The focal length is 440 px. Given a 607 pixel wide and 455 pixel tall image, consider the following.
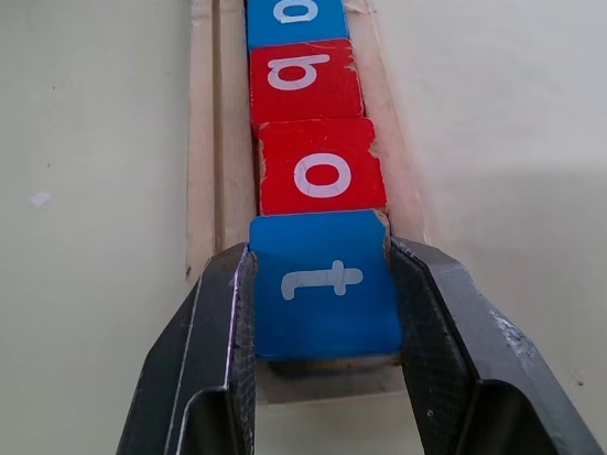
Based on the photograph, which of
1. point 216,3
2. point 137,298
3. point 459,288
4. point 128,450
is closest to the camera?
point 128,450

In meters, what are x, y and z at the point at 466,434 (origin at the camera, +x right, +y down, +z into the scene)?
(0.023, 0.029, 0.062)

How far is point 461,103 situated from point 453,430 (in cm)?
10.3

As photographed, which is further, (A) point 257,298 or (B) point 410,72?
(B) point 410,72

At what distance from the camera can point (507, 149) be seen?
12.8cm

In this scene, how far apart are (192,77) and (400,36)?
0.238ft

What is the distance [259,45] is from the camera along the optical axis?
0.129 meters

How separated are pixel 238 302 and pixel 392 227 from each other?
2.05 inches

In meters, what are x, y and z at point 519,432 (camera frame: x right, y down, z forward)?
(0.028, 0.027, 0.057)

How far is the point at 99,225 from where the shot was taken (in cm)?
11.5

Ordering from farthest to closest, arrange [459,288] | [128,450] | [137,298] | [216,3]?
1. [216,3]
2. [137,298]
3. [459,288]
4. [128,450]

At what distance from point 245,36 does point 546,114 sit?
0.317 ft

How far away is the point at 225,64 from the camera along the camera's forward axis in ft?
0.444

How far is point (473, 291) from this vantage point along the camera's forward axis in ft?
0.236

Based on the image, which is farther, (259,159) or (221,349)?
(259,159)

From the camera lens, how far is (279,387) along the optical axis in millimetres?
96

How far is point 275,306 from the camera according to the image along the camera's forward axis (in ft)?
0.298

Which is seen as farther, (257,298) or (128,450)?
(257,298)

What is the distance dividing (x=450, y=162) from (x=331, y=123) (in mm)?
38

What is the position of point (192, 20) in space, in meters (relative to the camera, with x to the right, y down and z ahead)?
(-0.038, -0.071, 0.145)

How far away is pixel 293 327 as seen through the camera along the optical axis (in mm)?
89

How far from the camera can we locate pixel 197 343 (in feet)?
0.209
